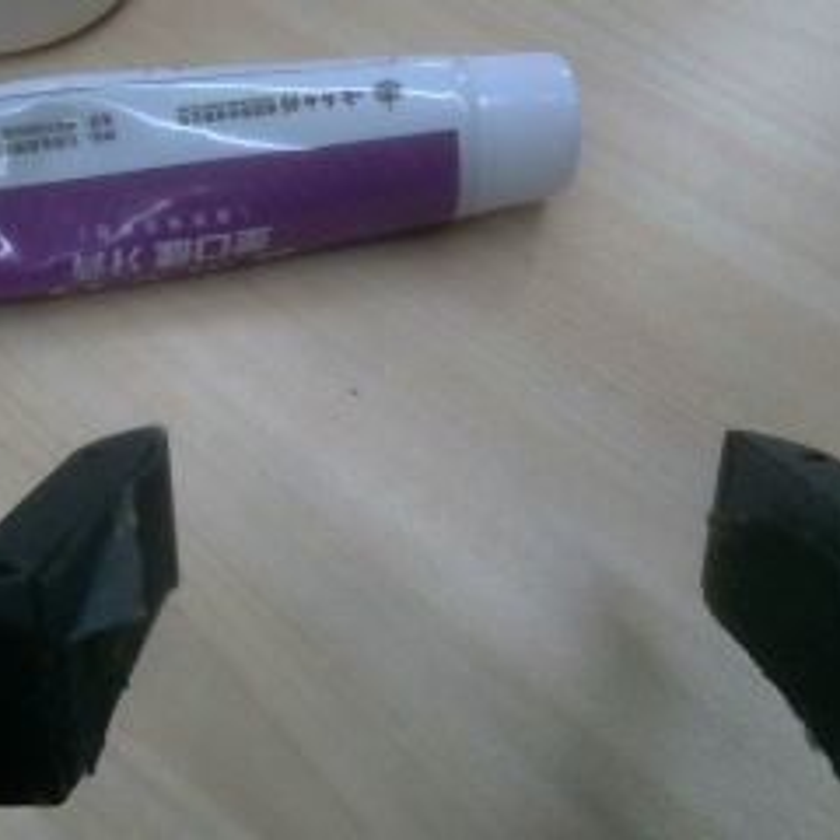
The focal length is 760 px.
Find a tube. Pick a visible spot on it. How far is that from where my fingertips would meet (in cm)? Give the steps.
Where the fingertips would meet: at (429, 464), depth ≈ 11.2 cm
Tube: at (110, 180), depth ≈ 13.6 cm
Forward = object depth − fingertip depth = 13.6 − 11.2 = 2.4 cm
Right of the fingertips ≈ -5.5 cm
Down from the fingertips ≈ -4.9 cm
Distance = √(forward² + right² + down²) = √(2.4² + (-5.5)² + (-4.9)²) = 7.7 cm
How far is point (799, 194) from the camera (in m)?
0.163
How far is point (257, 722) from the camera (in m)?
0.119
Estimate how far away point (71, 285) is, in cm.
14.5
